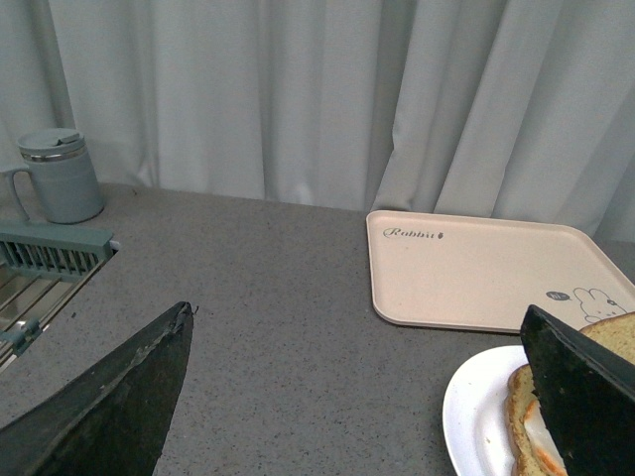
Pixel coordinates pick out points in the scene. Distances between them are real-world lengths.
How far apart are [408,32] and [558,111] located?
247mm

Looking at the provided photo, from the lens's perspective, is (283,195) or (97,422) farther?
(283,195)

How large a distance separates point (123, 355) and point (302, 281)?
0.467m

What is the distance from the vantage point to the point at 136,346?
0.257 ft

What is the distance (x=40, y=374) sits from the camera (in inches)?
15.69

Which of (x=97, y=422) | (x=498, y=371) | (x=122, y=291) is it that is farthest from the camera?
(x=122, y=291)

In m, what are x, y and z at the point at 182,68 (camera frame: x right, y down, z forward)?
(-0.212, -0.274, 0.616)

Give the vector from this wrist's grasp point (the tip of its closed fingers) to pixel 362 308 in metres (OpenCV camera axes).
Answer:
(0.048, 0.061, 0.400)

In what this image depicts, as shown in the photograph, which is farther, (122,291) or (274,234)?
(274,234)

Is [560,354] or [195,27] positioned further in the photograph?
[195,27]

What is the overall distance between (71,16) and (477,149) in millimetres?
646

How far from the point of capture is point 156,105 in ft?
2.154

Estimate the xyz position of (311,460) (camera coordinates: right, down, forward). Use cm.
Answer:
(-0.6, 18.6, 33.8)

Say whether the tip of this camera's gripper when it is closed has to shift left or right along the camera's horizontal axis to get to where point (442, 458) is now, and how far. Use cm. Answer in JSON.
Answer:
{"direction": "right", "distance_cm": 10.1}

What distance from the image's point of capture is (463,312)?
1.652ft

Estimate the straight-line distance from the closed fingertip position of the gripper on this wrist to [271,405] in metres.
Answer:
0.313

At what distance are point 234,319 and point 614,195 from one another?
640 mm

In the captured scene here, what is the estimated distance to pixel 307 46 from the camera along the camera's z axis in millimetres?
574

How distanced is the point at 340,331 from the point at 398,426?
0.128 m

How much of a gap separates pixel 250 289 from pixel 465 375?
27.9 centimetres

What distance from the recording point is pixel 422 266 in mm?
583

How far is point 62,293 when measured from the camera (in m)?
0.591

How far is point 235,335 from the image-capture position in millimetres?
452

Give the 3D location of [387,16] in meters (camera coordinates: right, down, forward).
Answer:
(0.097, -0.316, 0.545)

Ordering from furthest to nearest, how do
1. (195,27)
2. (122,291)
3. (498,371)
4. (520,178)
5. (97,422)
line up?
(520,178), (195,27), (122,291), (498,371), (97,422)

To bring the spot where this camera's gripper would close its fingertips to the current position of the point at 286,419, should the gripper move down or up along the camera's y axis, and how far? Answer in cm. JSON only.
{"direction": "down", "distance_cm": 14.3}

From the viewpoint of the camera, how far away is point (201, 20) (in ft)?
1.880
